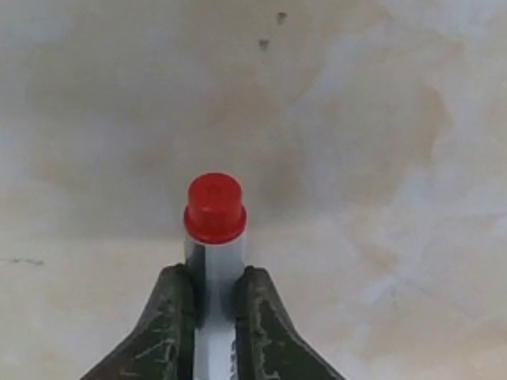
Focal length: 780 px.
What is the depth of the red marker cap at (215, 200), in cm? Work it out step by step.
Physical span ≈ 1.1 cm
Opposite edges: (215, 173), (215, 243)
Span in the image = 243 - 173 = 70 px
Distance = focal length × physical span / span in the image = 780 × 1.1 / 70 = 12.3 cm
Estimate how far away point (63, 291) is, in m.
0.166
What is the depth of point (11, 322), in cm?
17.0
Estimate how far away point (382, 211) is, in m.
0.169
